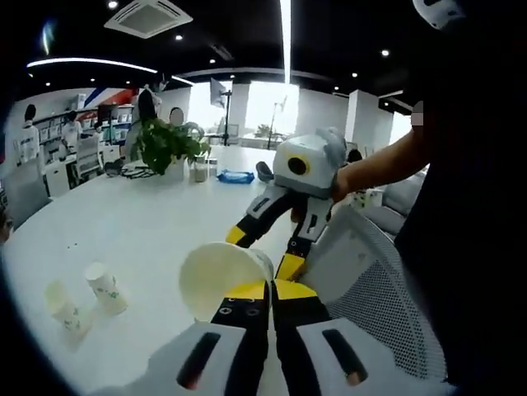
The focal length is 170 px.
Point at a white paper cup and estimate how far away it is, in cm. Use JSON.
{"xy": [216, 279], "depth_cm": 11.1}
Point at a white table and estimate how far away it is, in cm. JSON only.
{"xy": [148, 223], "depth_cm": 43.3}
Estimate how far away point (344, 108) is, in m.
4.825
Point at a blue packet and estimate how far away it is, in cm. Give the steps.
Location: (236, 176)
Opposite edges: (217, 175), (253, 179)
Size in pixels = √((253 − 217)² + (179 − 175)²) = 36 px
Actual size ≈ 17.4 cm
Depth = focal length × actual size / size in pixels = 170 × 17.4 / 36 = 82.2 cm
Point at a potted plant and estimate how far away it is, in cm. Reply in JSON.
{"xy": [165, 144], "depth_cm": 61.4}
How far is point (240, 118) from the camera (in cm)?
522.7
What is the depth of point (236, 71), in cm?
423.3
